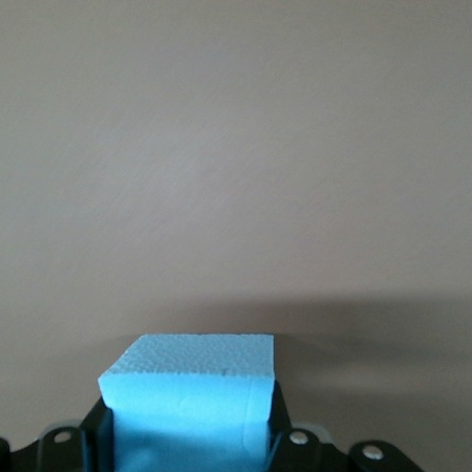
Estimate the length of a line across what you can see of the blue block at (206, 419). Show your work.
True size ≈ 4.9 cm
Endpoints: (114, 419), (267, 419)
Apparent size = 267 - 114 = 153 px
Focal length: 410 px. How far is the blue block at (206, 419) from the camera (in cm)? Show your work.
Distance from the camera = focal length × true size / apparent size = 410 × 4.9 / 153 = 13.1 cm
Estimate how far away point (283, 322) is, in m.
0.19
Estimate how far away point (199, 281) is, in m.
0.20
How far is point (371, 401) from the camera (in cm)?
19.0
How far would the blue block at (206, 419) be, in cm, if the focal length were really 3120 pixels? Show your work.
Distance from the camera = focal length × true size / apparent size = 3120 × 4.9 / 153 = 99.9 cm
